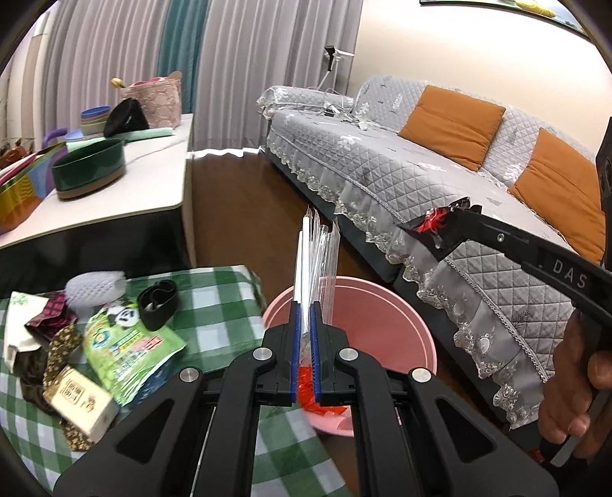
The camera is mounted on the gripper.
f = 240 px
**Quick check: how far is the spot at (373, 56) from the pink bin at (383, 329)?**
2.154 m.

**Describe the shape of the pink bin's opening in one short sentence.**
The pink bin's opening is round.

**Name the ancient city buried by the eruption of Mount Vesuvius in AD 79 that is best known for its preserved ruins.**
Pompeii

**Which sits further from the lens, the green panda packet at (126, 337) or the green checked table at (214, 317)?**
The green checked table.

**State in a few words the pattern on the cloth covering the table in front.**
Green and white checks

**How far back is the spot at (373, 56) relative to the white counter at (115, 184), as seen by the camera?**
1.202 m.

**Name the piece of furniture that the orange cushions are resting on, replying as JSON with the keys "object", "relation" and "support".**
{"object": "orange cushions", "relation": "on", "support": "sofa"}

